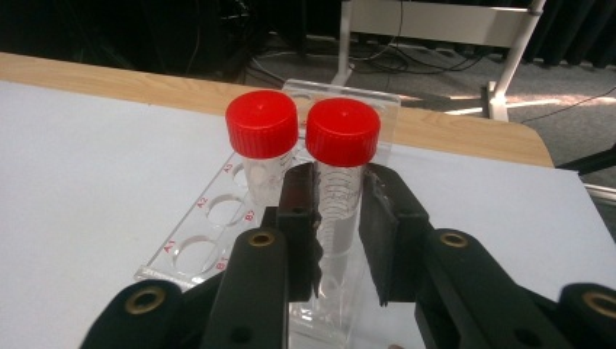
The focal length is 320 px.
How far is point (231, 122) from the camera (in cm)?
8.9
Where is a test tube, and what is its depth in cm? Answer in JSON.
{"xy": [262, 112], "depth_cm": 9.0}
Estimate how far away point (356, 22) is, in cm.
148.4
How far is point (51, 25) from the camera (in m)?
1.231
